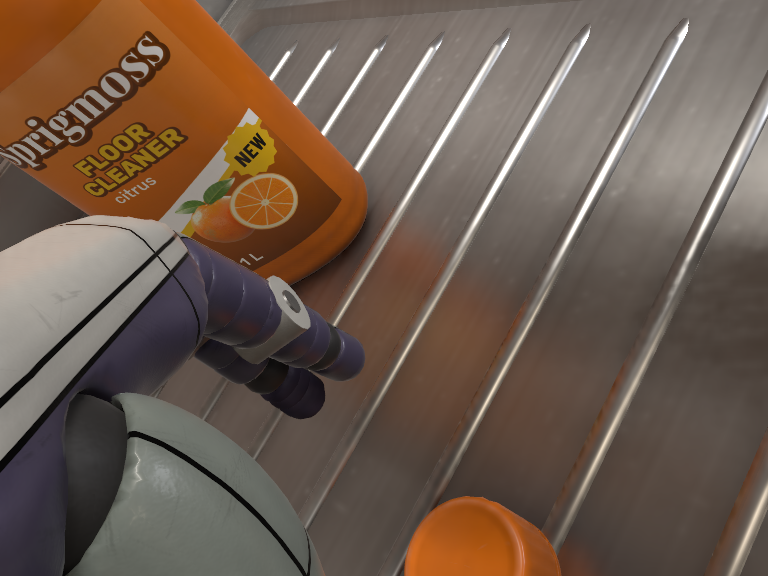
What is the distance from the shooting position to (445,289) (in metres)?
0.283

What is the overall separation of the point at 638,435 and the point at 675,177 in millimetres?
96

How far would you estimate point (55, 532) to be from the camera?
0.067 m

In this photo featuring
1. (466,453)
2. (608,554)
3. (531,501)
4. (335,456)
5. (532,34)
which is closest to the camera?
(608,554)

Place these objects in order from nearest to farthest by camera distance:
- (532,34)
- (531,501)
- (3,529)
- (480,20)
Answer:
(3,529), (531,501), (532,34), (480,20)

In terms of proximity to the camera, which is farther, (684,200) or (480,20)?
(480,20)

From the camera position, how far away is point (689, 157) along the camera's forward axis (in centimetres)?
24.9

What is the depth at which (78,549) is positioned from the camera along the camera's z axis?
0.074 meters

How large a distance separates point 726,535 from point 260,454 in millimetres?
181

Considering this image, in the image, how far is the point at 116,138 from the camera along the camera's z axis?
0.259 m

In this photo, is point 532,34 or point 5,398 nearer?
point 5,398

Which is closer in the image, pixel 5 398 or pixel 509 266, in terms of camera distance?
pixel 5 398

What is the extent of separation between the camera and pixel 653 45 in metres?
0.287

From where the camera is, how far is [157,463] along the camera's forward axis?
0.257 ft

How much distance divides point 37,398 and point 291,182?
227 mm

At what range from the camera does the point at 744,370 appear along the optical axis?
20.2cm

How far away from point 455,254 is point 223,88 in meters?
0.111

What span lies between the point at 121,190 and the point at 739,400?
232mm

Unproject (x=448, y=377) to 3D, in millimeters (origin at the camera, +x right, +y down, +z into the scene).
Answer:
(24, 33, 260)

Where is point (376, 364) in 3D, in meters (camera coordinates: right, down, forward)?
(-0.003, 0.031, 0.284)

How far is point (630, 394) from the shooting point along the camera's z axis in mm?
216

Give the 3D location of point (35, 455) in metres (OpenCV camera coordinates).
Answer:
(-0.033, 0.016, 0.067)

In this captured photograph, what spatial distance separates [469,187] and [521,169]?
0.080ft
